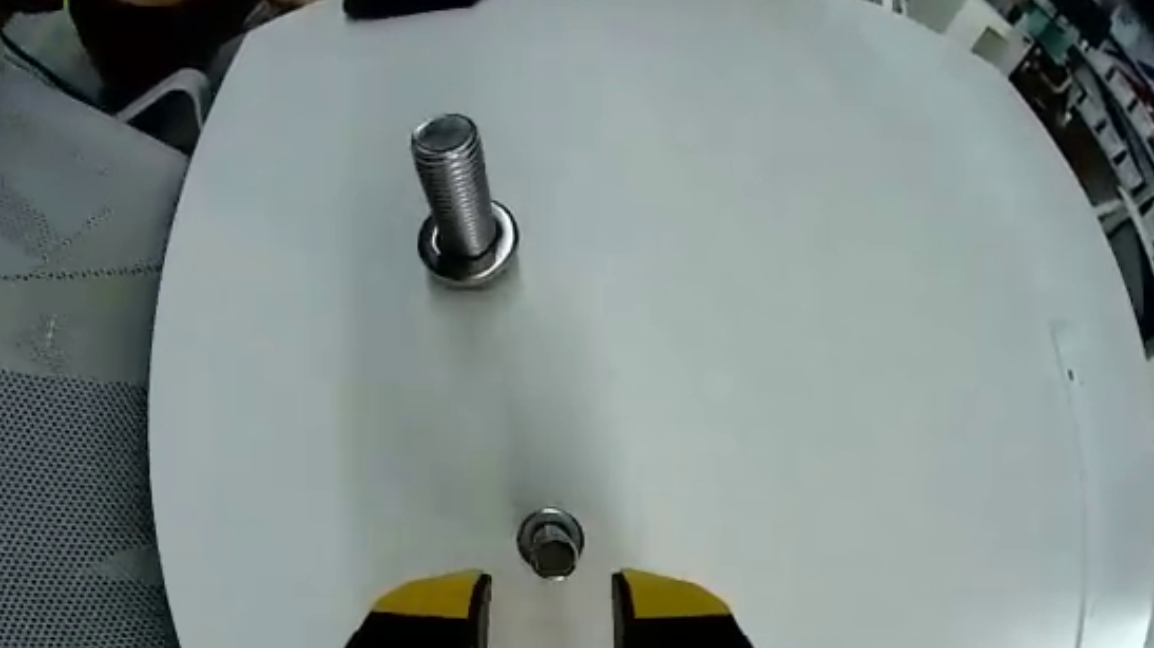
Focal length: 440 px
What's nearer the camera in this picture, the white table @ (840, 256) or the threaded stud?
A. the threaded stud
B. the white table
A
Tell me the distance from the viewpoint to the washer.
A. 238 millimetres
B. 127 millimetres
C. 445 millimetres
B
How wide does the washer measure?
21 millimetres
